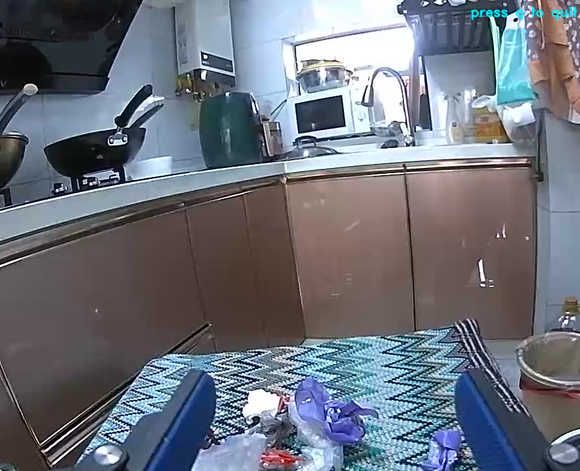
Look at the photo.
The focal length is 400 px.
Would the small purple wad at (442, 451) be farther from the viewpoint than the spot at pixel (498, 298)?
no

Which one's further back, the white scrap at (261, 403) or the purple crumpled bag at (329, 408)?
Farther: the white scrap

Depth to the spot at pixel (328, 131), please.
It's about 191.6 cm away.

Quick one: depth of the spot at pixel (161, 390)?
Its depth is about 59.3 cm.

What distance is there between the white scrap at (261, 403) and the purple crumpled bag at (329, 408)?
They're about 13.3 cm apart.

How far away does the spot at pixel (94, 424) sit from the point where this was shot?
Maybe 61.7 cm.

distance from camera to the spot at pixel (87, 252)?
Roughly 66.8 cm from the viewpoint.

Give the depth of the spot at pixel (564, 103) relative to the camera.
The depth is 85.2 cm.

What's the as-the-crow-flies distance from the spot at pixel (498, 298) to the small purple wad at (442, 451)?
I'd say 110.0 cm.

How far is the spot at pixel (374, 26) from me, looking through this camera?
180.7 cm.

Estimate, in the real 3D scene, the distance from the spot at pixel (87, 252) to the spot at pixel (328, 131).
Straight line: 147.1 cm.

